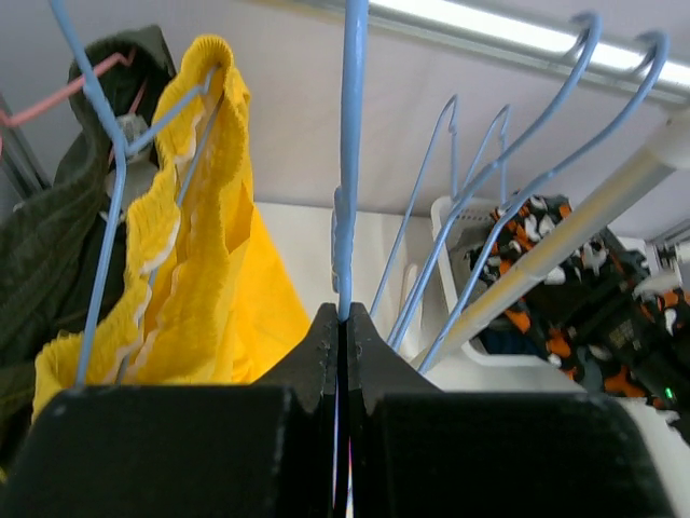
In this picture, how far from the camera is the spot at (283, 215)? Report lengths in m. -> 0.683
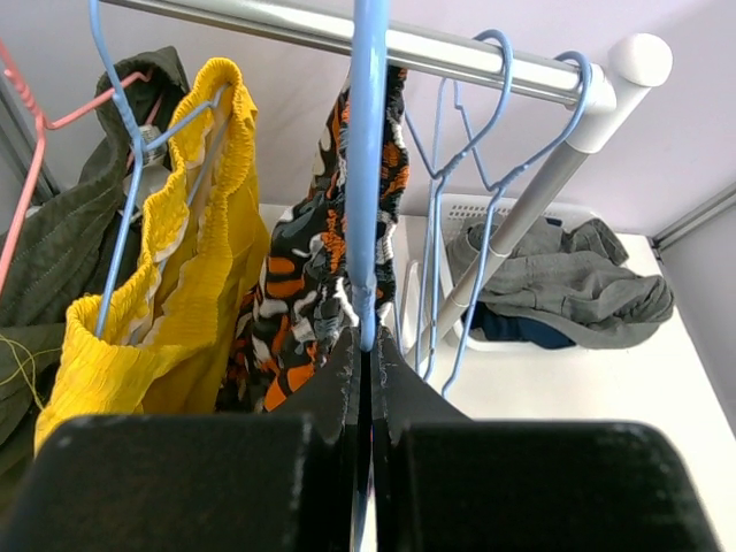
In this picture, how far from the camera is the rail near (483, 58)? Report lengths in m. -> 0.219
